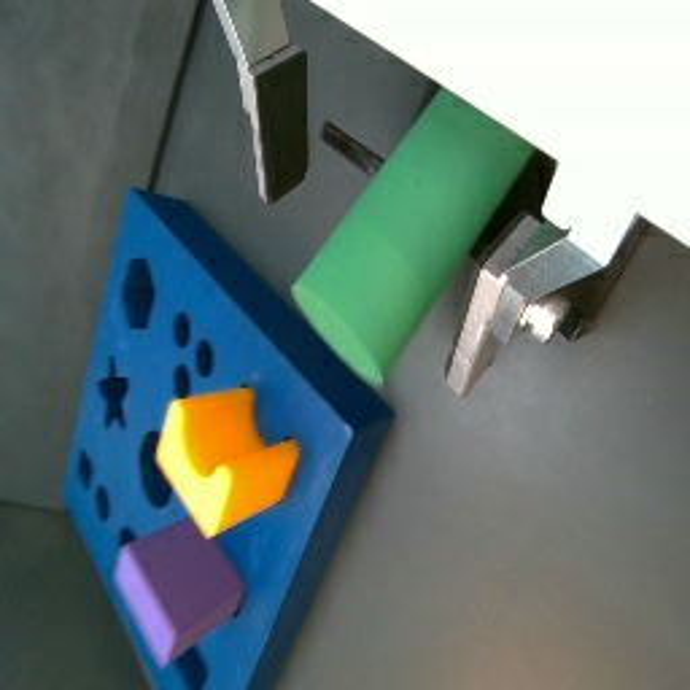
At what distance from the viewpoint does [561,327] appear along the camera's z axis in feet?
0.459

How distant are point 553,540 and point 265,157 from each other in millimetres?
190

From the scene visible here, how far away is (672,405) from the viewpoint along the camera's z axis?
18.1 centimetres

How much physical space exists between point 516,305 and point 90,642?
47.2 cm

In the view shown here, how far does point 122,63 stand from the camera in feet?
1.095

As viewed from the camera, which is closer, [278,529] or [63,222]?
[278,529]

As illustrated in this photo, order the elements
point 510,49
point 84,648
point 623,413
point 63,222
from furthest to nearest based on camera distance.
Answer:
1. point 84,648
2. point 63,222
3. point 623,413
4. point 510,49

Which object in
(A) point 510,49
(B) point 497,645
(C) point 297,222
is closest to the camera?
(A) point 510,49

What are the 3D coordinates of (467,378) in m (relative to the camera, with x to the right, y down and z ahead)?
(0.041, 0.007, 0.132)

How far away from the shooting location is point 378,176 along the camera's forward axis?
0.517 feet

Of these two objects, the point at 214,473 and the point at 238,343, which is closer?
the point at 214,473

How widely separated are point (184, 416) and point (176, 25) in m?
0.254

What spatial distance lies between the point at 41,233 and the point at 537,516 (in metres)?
0.419

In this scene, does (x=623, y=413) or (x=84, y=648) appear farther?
(x=84, y=648)

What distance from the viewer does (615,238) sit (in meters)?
0.088

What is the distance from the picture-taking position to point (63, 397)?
428mm

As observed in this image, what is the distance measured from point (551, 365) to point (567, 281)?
12.1 centimetres

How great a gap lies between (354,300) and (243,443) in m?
0.126

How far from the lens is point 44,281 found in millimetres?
384

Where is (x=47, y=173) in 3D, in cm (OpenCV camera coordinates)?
(-24.5, -11.0, 35.3)

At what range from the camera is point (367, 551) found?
0.876ft

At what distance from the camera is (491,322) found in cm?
11.5

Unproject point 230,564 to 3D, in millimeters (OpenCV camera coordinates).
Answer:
(-66, 101, 262)
